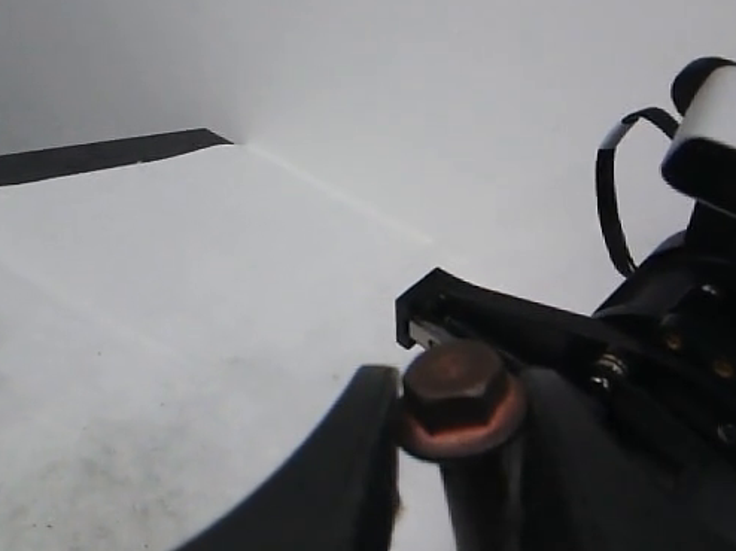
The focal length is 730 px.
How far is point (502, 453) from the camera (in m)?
0.100
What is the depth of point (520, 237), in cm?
76.1
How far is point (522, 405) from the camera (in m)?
0.103
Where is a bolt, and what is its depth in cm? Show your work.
Location: (456, 383)
Endpoints: (405, 394), (507, 375)
Size in the image = √((507 - 405)² + (394 - 375)²) = 104 px
Physical size ≈ 1.4 cm
Distance = focal length × physical size / size in the image = 730 × 1.4 / 104 = 9.8 cm
